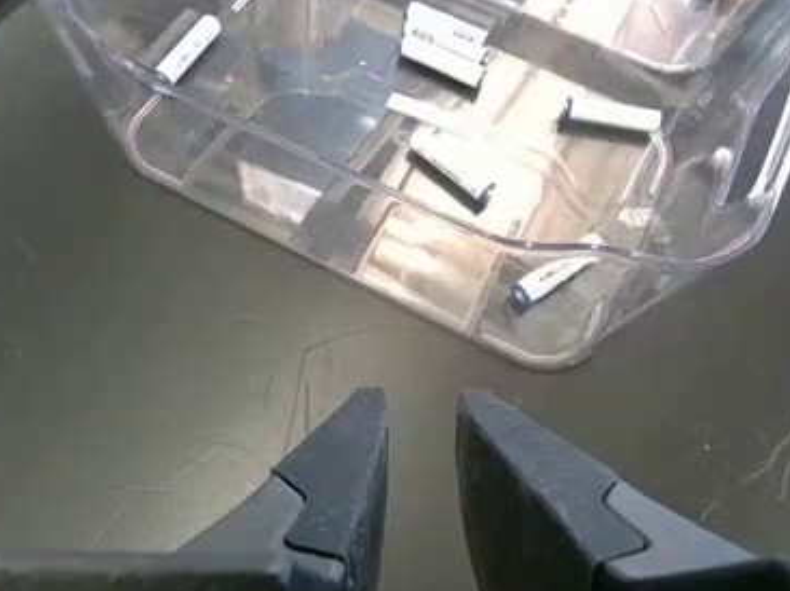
The straight-line distance between the gripper tips and the white battery at [592, 111] is 10.0 inches.
Relative to the gripper, the silvery-white battery at [432, 145] is on the right.
From the hand camera's perspective, the silvery-white battery at [432, 145] is offset from the gripper centerline by 0.6 inches up.
Along the tool axis, the silvery-white battery at [432, 145] sits beyond the tool tip by 8.8 inches.
